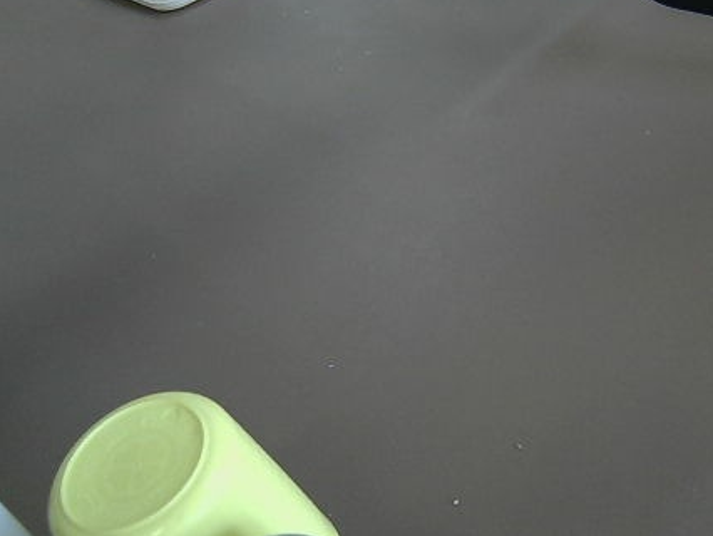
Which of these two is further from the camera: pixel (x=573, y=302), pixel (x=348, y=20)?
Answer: Pixel (x=348, y=20)
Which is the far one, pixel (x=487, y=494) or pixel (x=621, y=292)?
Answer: Pixel (x=621, y=292)
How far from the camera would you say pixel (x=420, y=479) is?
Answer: Around 0.386 m
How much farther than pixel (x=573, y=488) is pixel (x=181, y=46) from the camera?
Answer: Around 0.512 m
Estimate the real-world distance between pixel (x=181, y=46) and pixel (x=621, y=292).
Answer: Around 0.610 m
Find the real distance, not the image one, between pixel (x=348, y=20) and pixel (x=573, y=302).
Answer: Around 0.491 m
